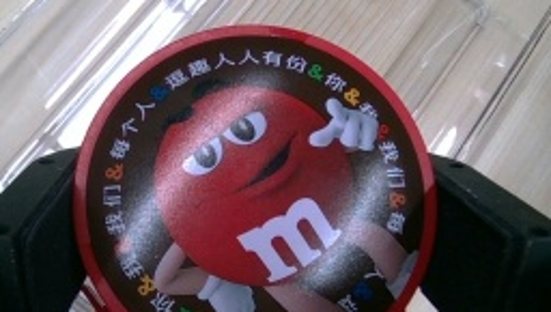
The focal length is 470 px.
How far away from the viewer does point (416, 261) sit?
0.087 meters

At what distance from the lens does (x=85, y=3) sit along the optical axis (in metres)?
0.250

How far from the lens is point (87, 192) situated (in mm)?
81

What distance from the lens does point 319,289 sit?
8.2 centimetres

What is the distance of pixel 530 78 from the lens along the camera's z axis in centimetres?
29.0

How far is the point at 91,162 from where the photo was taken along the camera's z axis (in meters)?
0.081

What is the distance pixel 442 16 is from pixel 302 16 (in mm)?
83

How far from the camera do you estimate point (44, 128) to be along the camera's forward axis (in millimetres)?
229

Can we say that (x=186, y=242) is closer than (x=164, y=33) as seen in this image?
Yes

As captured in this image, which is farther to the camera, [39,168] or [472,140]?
[472,140]

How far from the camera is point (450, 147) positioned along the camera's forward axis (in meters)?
0.270

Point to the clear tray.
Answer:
(115,41)

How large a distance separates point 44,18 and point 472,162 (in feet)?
0.807

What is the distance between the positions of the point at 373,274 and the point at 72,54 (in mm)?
215

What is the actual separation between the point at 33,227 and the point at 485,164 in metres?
0.254

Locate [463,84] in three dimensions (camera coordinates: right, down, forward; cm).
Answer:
(10.4, -3.9, 28.1)

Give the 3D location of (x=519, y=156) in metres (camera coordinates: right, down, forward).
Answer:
(0.133, 0.001, 0.277)

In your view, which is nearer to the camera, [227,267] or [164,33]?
[227,267]
